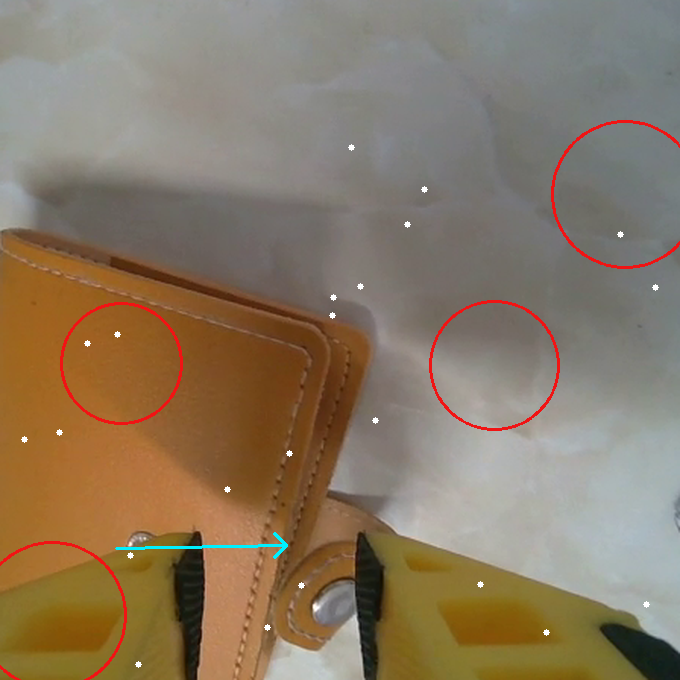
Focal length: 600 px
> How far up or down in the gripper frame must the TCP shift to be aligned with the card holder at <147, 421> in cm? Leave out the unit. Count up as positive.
+1.1
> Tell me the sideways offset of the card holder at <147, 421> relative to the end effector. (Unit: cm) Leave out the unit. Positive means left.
+2.4
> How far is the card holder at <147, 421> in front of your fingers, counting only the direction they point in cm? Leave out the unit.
2.3
